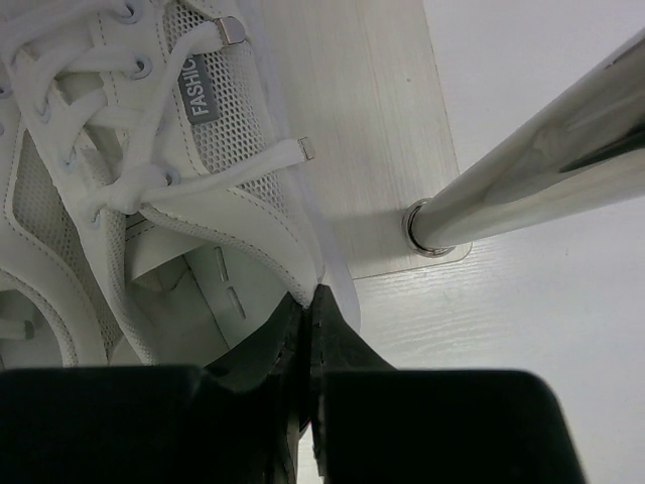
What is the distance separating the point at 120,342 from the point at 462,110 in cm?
24.9

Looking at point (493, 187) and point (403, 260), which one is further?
point (403, 260)

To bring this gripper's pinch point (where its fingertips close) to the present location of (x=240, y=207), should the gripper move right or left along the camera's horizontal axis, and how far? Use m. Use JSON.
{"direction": "left", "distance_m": 0.021}

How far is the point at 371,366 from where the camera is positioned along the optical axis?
77mm

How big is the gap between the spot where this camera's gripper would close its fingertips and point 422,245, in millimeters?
78

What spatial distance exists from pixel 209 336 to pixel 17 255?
0.076m

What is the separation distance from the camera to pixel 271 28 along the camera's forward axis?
0.218 meters

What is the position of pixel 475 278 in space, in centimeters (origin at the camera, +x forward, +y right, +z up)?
(26.6, 10.1, -2.3)

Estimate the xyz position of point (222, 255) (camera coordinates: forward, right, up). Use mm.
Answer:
(176, -45, -5)

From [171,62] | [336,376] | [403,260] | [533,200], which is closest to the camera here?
[336,376]

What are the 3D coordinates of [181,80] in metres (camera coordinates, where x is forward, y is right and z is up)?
(0.126, -0.045, 0.052)

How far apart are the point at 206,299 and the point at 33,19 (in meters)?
0.118

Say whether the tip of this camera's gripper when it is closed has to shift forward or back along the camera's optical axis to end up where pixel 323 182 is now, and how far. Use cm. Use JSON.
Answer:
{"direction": "forward", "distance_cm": 6.0}

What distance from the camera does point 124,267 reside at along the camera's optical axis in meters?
0.135

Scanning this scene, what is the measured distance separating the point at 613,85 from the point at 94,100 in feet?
0.453

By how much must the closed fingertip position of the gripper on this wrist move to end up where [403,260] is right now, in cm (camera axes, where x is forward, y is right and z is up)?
(5.5, 4.6, 1.1)

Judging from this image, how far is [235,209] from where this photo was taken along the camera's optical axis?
126 millimetres

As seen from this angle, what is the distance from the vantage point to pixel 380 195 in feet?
0.680

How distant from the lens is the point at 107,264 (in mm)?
127

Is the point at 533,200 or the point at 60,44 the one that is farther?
the point at 60,44

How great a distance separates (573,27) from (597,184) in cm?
28.0

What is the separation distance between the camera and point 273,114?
0.139 meters

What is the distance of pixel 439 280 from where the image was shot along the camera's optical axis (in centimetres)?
26.7

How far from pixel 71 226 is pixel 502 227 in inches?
5.94

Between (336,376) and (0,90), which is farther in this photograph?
(0,90)

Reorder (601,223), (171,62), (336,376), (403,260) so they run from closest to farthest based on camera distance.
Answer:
(336,376), (171,62), (403,260), (601,223)

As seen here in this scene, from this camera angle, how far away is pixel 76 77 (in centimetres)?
13.0
